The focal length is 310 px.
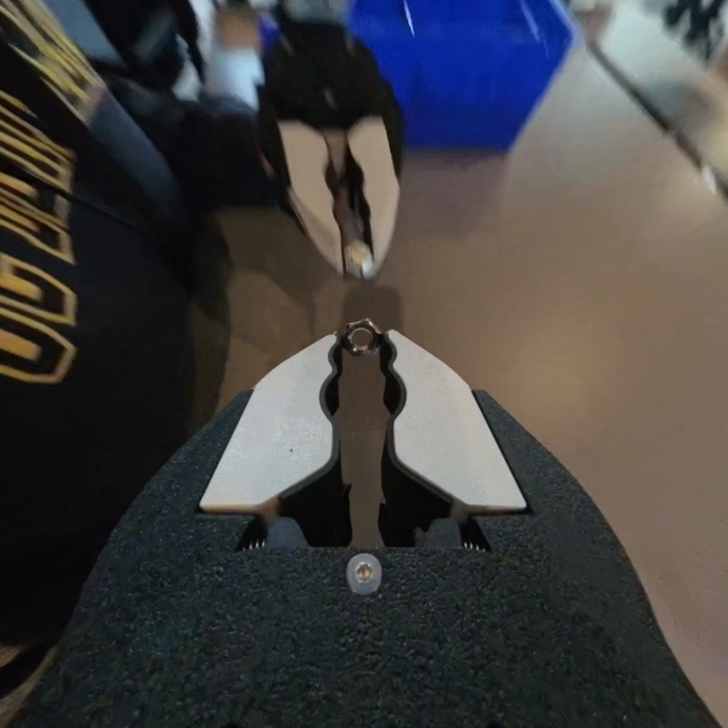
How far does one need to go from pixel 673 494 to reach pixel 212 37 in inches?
29.70

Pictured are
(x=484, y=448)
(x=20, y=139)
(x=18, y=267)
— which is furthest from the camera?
(x=20, y=139)

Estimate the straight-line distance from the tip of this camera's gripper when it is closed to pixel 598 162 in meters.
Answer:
0.431

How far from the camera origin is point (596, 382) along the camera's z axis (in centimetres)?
25.0

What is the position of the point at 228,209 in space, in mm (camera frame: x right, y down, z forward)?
(-135, -153, 302)

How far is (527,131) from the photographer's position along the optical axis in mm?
387

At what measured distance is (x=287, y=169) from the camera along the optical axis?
7.38 inches

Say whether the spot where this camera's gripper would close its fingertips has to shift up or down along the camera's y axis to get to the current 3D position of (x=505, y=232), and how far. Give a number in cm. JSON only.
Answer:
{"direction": "up", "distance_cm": 12.5}

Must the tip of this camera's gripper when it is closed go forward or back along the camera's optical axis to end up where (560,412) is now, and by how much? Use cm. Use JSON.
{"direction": "forward", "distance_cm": 9.5}

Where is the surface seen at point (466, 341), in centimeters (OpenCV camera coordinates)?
(8.8, -1.9, 26.0)

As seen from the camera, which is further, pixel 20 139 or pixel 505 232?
pixel 505 232

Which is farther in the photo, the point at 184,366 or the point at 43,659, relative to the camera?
the point at 43,659

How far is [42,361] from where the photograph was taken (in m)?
0.120

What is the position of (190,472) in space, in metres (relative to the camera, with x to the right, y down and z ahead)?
(-0.039, 0.024, 0.069)

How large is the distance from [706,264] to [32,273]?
1.708 feet

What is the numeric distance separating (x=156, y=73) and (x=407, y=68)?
972 mm

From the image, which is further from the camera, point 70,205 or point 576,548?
point 70,205

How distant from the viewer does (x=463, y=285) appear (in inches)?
11.20

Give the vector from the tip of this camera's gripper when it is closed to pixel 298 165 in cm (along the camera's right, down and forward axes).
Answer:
(-4.0, -11.2, 4.6)

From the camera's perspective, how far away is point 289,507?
64mm

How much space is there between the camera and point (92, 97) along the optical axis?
18.8 centimetres

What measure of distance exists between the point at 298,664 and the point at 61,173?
22.9cm

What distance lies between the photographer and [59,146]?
15.9cm

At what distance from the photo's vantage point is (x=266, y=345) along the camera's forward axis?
0.249m

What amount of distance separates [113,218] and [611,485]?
36.2 cm

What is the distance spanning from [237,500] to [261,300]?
0.229m

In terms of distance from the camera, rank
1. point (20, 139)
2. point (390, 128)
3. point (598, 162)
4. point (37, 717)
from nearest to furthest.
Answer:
point (37, 717) < point (20, 139) < point (390, 128) < point (598, 162)
